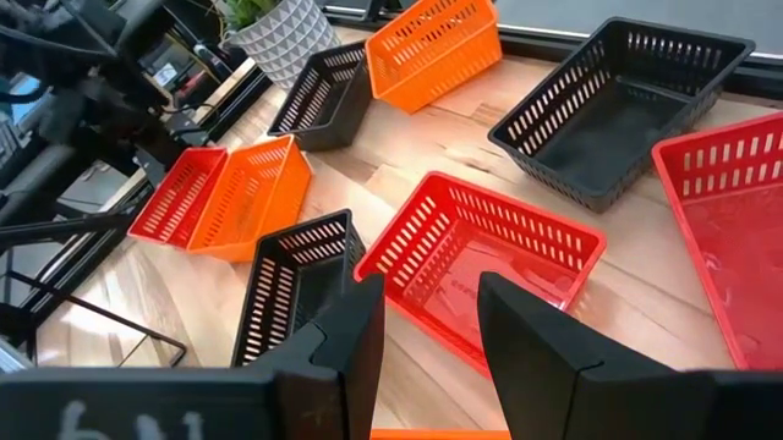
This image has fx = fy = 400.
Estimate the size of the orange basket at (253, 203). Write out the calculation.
True size ≈ 16.4 cm
Opposite edges: (229, 260), (286, 136)
Size in the image = √((286 - 229)² + (260 - 136)²) = 136 px
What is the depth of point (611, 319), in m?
0.271
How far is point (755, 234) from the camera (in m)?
0.258
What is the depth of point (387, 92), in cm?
44.5
